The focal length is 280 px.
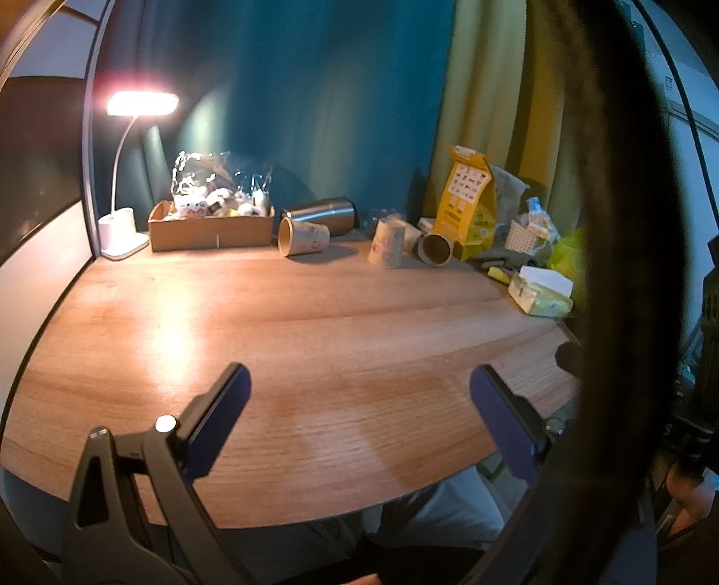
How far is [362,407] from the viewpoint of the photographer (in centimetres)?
26.4

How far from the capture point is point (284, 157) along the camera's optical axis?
1.870 feet

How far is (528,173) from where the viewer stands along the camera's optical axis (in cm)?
70.5

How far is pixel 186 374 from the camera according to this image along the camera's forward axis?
24.7 centimetres

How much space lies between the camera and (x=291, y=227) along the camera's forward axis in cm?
47.7

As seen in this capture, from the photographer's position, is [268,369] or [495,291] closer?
[268,369]

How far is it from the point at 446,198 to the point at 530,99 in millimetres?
480

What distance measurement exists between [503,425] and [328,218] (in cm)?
55.7

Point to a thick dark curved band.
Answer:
[620,270]

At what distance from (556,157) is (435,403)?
80.0 centimetres

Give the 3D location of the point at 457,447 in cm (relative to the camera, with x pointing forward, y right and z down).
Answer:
(23.3, 10.0, 15.7)

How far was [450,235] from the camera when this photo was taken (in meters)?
0.667

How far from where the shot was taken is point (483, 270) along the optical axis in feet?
2.009

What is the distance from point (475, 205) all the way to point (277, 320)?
0.485 metres

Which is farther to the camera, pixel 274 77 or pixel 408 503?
pixel 274 77

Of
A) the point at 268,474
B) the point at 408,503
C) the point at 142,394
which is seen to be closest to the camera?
the point at 268,474

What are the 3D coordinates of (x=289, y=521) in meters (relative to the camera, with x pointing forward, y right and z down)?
(0.152, -0.053, 0.176)

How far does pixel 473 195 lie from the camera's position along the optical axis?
573 millimetres
